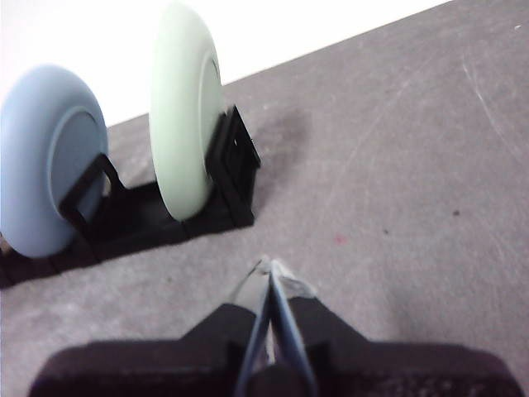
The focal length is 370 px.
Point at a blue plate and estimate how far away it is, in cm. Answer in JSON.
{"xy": [54, 130], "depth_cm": 34.1}
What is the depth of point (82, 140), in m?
0.40
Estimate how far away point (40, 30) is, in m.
0.71
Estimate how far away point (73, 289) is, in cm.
38.2
